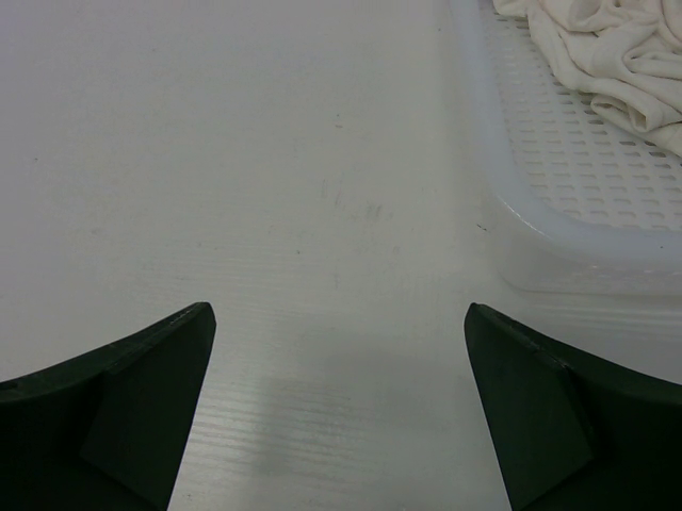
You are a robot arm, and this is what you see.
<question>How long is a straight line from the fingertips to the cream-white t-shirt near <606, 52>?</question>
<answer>approx. 27.0 centimetres</answer>
